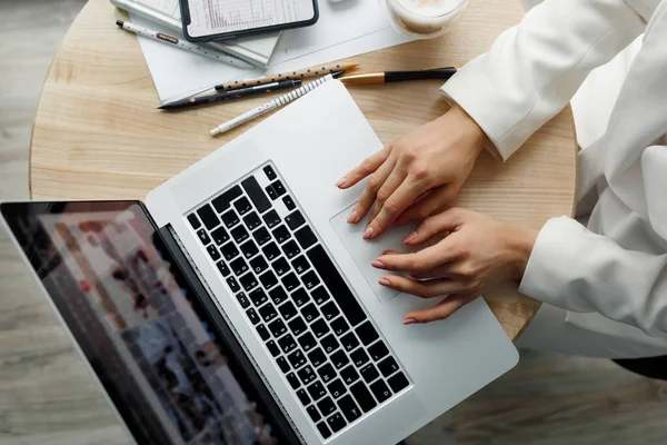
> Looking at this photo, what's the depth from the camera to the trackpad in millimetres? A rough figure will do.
903
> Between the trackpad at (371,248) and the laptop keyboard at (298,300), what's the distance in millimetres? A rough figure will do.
92
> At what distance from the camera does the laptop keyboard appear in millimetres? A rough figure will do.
905
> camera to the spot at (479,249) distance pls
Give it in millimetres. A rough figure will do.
889
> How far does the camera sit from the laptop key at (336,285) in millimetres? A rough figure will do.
900
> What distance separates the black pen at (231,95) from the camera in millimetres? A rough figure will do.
936
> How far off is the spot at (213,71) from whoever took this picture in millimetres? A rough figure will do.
947
